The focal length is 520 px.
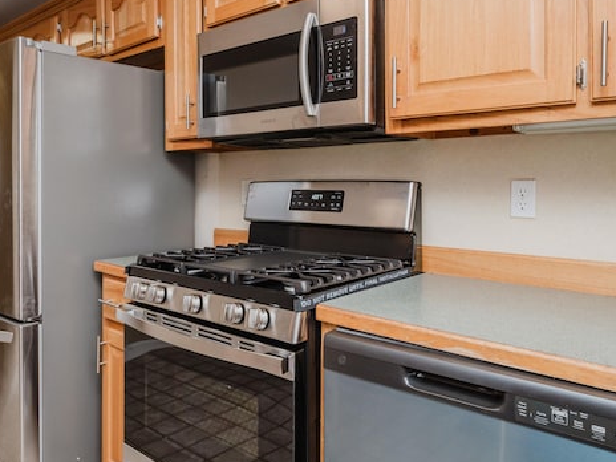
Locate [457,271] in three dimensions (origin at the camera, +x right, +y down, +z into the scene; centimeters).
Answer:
(49, 13, 175)

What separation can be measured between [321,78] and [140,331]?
41.2 inches

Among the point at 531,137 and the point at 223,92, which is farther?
the point at 223,92

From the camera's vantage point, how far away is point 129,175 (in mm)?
2176

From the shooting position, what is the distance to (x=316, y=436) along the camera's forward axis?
1354 millimetres

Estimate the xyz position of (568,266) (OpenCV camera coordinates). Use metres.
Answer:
(0.75, 0.10, 1.54)

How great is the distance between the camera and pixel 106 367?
80.3 inches

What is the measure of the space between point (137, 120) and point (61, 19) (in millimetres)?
1032

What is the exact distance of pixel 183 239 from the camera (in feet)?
8.07

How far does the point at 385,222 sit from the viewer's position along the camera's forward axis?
1.82m

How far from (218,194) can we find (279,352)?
50.3 inches

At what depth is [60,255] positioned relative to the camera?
1948 mm

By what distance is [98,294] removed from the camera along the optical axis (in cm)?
209

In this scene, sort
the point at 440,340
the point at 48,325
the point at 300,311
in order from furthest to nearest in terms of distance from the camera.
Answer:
the point at 48,325, the point at 300,311, the point at 440,340

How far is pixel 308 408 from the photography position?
134cm

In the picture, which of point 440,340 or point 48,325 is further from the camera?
point 48,325

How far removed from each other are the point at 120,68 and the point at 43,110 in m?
0.40

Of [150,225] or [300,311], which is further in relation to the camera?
[150,225]

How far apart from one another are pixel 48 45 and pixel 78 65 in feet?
0.42

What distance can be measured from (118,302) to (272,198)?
2.44ft

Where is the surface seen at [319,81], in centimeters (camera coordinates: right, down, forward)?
(3, -48, 164)

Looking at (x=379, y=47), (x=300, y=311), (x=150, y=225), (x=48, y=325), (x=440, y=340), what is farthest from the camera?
(x=150, y=225)

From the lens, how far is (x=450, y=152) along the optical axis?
5.80 ft
